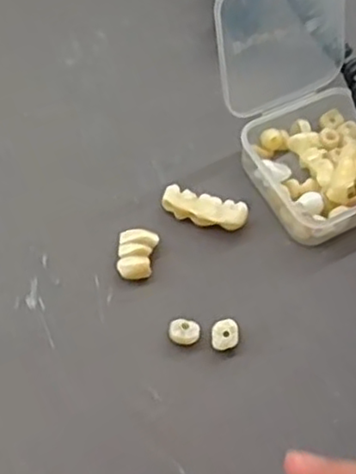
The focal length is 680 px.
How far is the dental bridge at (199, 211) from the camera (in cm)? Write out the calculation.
Edges: (161, 198), (247, 221)
Actual size: about 3.4 cm
Size in the image = sqrt((247 - 161)^2 + (221 - 198)^2) = 89 px
Distance from the camera = focal length * actual size / size in the image = 680 * 3.4 / 89 = 26.0 cm
